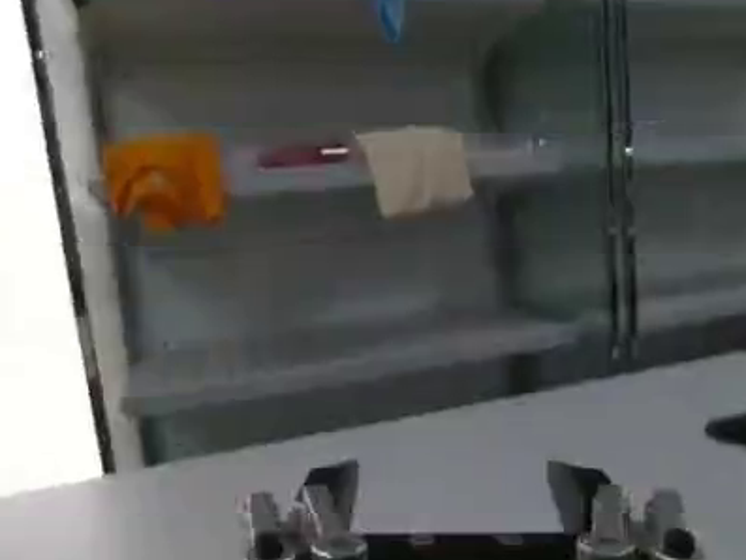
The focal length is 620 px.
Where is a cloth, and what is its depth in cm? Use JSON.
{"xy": [412, 155], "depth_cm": 116.4}
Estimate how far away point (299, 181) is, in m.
1.12
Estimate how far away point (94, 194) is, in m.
1.02
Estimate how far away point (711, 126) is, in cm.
181.5
